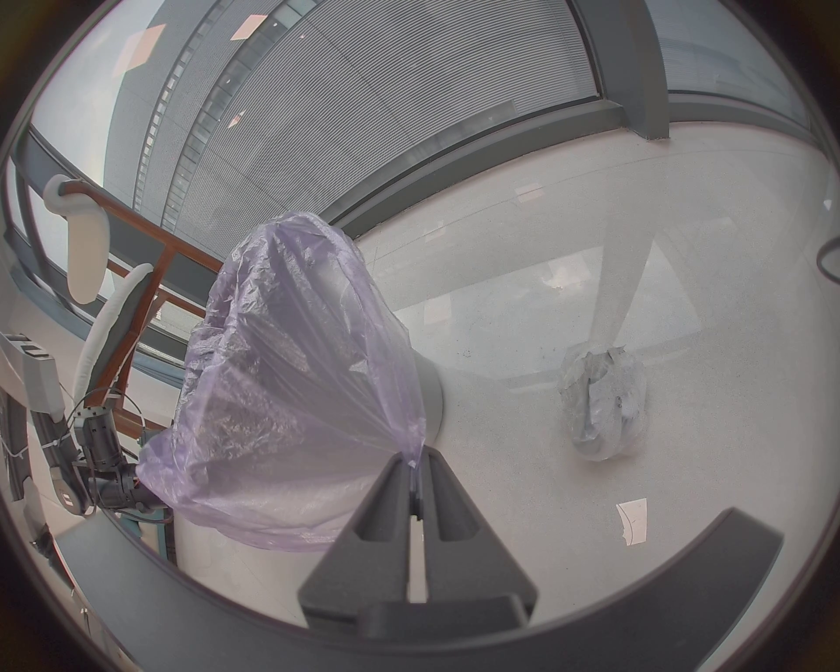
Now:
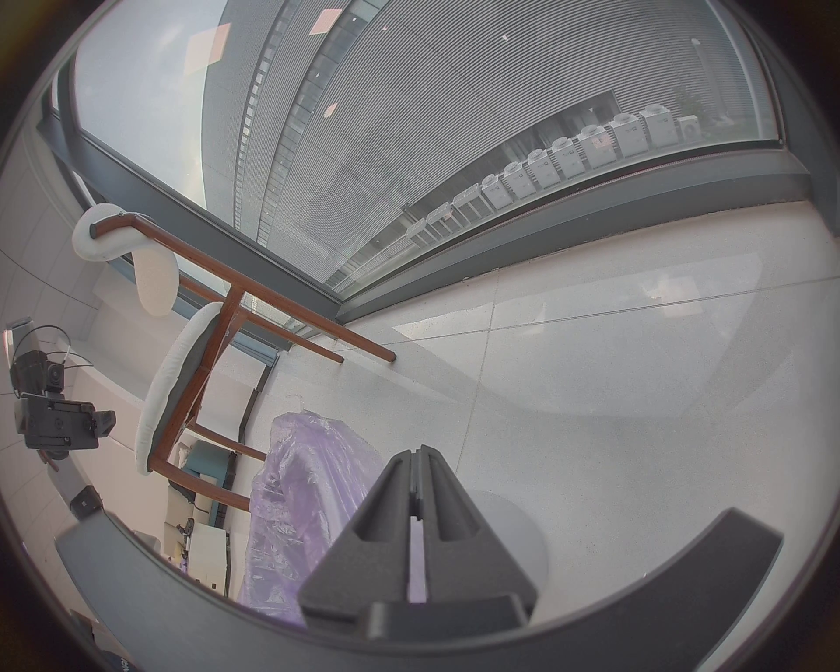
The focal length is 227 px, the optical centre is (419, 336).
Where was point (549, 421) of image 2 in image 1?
[416, 293]
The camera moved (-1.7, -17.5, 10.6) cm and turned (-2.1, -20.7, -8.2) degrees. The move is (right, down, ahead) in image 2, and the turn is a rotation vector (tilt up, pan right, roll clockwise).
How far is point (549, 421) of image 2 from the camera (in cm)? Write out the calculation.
Same point in image 1: (416, 293)
Lens distortion: too large to triangulate
Depth ≈ 23.5 cm
